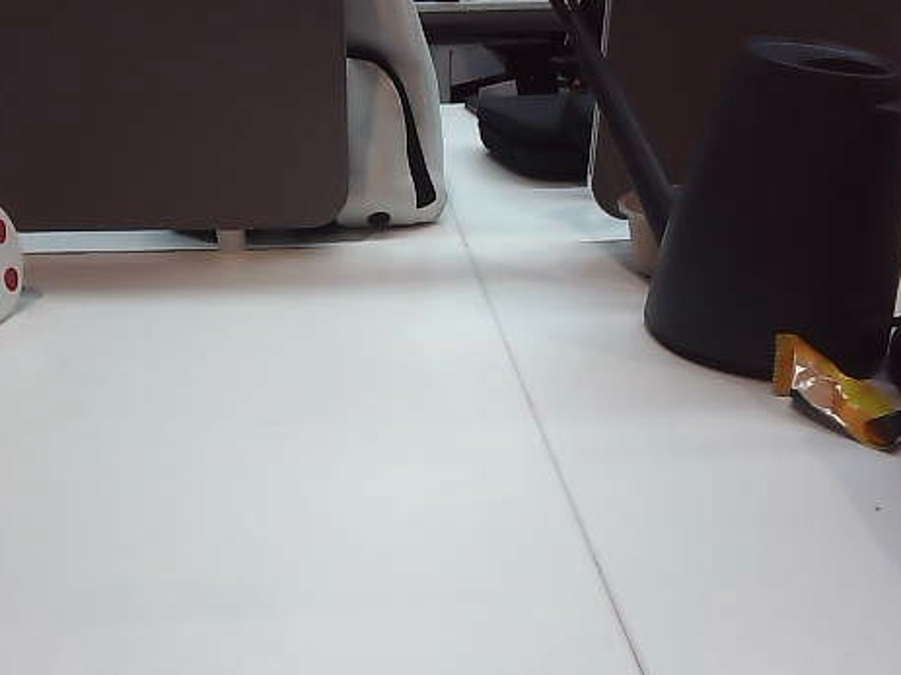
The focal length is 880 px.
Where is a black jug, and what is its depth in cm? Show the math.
Pixel: (779, 236)
Opposite edges: (715, 366), (782, 42)
Apparent size = sqrt((782 - 715)^2 + (366 - 42)^2) = 331 px
True size: about 18.4 cm
Distance from the camera = focal length * true size / apparent size = 880 * 18.4 / 331 = 48.9 cm
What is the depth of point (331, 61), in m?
0.673
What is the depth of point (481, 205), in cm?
88.0
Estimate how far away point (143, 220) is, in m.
0.737
